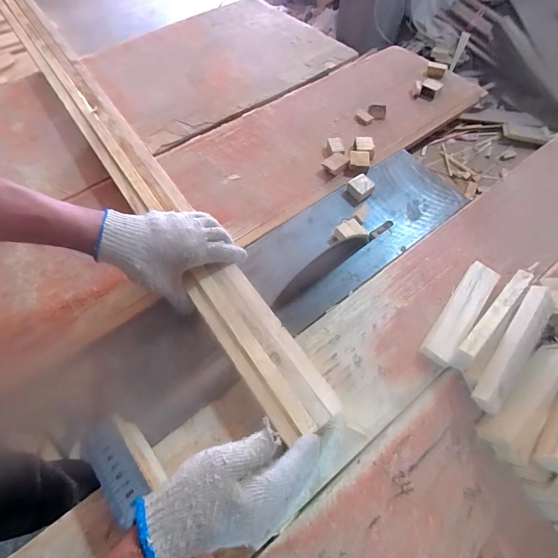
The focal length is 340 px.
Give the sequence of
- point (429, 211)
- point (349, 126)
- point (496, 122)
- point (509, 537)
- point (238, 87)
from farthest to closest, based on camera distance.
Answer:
point (496, 122) → point (238, 87) → point (349, 126) → point (429, 211) → point (509, 537)

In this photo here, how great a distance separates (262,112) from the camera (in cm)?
67.9

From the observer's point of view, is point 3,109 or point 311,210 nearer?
point 311,210

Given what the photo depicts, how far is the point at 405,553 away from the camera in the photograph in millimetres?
337

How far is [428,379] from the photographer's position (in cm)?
41.1

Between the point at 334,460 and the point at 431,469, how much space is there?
0.10 metres

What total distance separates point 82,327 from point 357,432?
0.37 meters

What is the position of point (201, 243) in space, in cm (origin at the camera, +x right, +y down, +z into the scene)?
(-9.3, -4.3, 41.2)

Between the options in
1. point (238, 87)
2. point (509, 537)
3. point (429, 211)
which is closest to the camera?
point (509, 537)

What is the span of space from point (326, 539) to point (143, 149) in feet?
1.93

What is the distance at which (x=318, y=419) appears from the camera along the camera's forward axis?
1.150ft

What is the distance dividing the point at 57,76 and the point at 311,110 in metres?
0.51

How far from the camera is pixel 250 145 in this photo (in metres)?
0.62

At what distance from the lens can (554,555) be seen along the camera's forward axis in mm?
335

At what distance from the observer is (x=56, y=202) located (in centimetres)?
36.3

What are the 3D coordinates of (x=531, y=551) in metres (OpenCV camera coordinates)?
(0.247, 0.266, 0.335)

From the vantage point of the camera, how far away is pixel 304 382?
0.37 m

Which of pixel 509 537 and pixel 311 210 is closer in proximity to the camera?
pixel 509 537

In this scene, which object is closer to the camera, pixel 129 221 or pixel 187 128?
pixel 129 221

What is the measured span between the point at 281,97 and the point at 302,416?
62.1cm

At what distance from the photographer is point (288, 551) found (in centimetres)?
34.1

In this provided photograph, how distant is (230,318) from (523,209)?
0.49 meters

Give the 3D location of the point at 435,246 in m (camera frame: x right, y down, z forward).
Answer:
(0.236, -0.050, 0.517)
